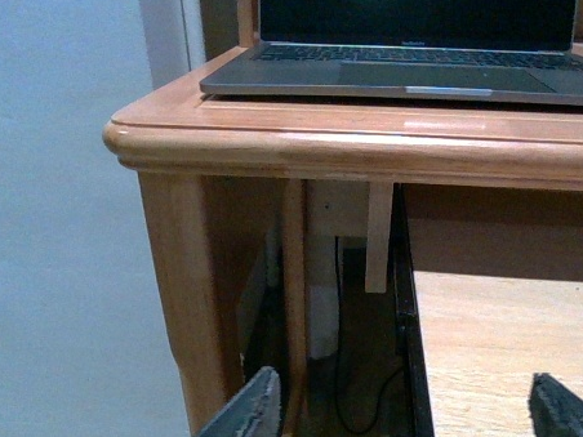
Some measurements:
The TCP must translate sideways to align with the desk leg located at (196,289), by 11.1 centimetres left.
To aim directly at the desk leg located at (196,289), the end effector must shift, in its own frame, down.
